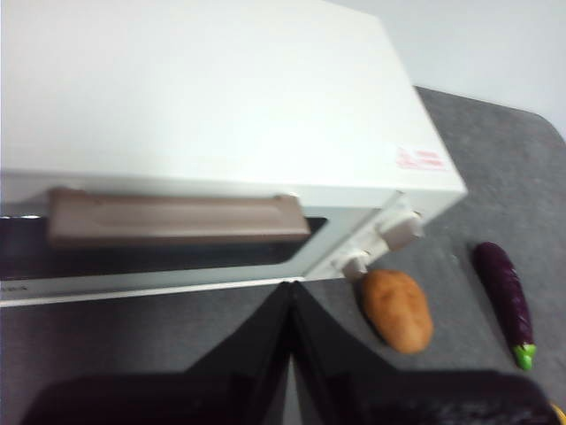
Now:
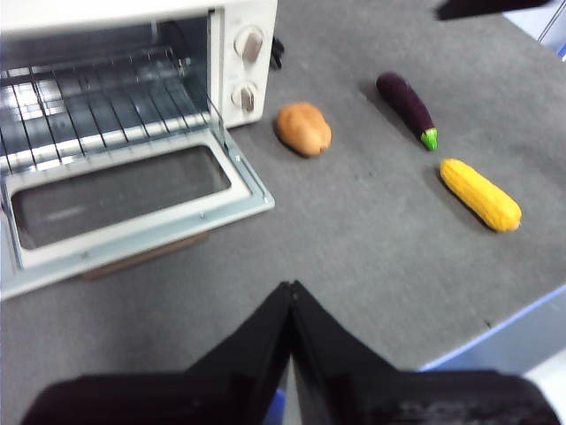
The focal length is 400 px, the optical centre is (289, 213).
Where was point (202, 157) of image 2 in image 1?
hidden
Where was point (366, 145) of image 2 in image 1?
[454, 340]
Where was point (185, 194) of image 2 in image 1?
hidden
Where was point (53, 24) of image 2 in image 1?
[170, 183]
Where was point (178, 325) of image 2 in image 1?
out of view
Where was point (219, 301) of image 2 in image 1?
out of view
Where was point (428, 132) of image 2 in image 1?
[524, 347]
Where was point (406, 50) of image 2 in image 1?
[502, 209]
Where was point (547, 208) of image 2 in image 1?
out of view
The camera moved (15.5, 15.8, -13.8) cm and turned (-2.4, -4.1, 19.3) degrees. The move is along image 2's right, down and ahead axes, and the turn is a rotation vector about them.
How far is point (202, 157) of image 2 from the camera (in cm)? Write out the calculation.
Match in image 1: hidden, so can't triangulate
Depth ≈ 55.3 cm
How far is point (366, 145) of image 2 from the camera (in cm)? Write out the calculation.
Match in image 1: (454, 340)
Lens distortion: small
Without the rotation = (454, 340) rotated by (2.4, 4.1, -19.3) degrees = (518, 259)
Shift in x = 518 − 366 = 152 px
Pixels from centre = 518 − 289 = 229 px
Depth = (focal length × move right − pixels from centre × move ahead) / shift = (400 × 15.5 − 229 × (-13.8)) / 152 = (6200 − (-3160.2)) / 152 = 9360.2 / 152 = 61.6 cm
